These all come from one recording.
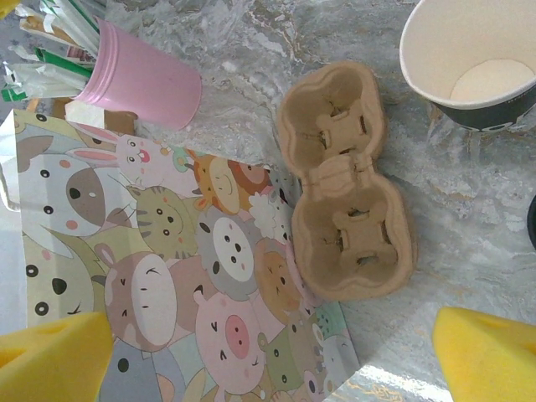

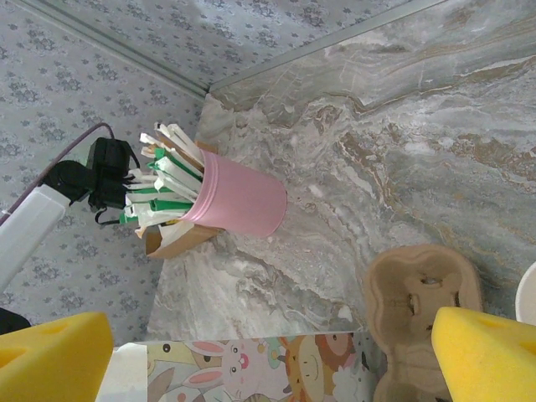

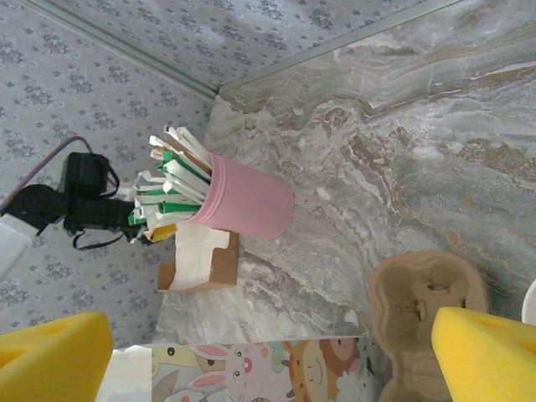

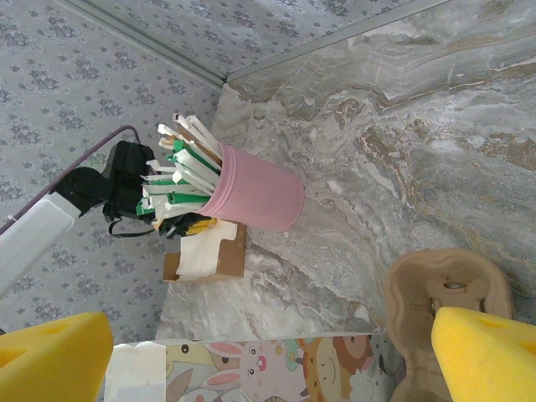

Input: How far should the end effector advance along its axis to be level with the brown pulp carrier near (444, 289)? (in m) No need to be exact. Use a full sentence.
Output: The approach depth from the fingertips to the brown pulp carrier near (444, 289) is about 0.19 m.
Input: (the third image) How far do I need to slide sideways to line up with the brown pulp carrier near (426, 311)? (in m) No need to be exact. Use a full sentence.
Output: The side-to-side move that centers the gripper on the brown pulp carrier near (426, 311) is 0.16 m to the right.
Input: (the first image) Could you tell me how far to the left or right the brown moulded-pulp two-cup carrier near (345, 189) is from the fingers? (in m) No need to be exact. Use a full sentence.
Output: Centering the tool tip on the brown moulded-pulp two-cup carrier near (345, 189) calls for a sideways translation of 0.07 m to the right.
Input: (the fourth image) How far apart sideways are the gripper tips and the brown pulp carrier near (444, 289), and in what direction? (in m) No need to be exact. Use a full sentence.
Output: To line the gripper up with the brown pulp carrier near (444, 289), it needs to move 0.18 m to the right.
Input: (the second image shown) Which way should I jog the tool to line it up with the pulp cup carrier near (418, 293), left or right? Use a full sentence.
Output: Horizontally, the pulp cup carrier near (418, 293) is offset from the gripper to the right.
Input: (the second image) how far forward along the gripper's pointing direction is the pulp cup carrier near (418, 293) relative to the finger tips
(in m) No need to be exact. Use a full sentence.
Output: For the fingertips to be even with the pulp cup carrier near (418, 293), the arm must advance 0.20 m.
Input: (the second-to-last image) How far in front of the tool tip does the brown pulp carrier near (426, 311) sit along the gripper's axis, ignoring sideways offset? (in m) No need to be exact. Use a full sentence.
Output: The along-axis distance from the fingertips to the brown pulp carrier near (426, 311) works out to 0.18 m.
